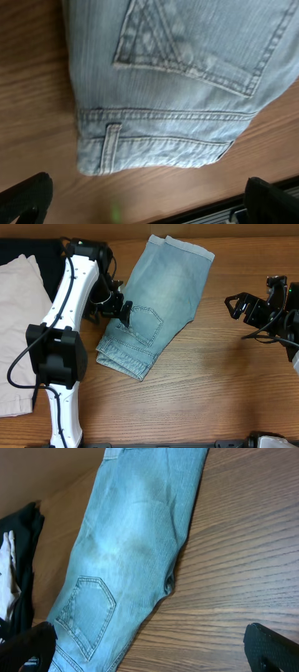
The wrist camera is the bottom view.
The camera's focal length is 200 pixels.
Report the depth value at the surface at 275,498. (Unit: mm) Tell me briefly.
Answer: 257 millimeters or so.
For the log: distance between the surface at 275,498 and the surface at 266,496? (Unit: mm) Tell me briefly.
Answer: About 11 millimeters.
How far is the surface at 193,599 from the shorts at pixel 132,535? (Unit: mm) Tell me briefly.
Answer: Approximately 156 millimeters.
Who's closer to the camera, the surface at 266,496 or the shorts at pixel 132,535? Tell me briefly.
Answer: That would be the surface at 266,496.
Depth ordering question: the surface at 193,599 in front of the surface at 27,588 relative to the camera?
Answer: yes
What is the Euclidean distance between the surface at 274,471 and the surface at 27,588? (Unit: mm) Tell me briefly.
Answer: approx 626 millimeters
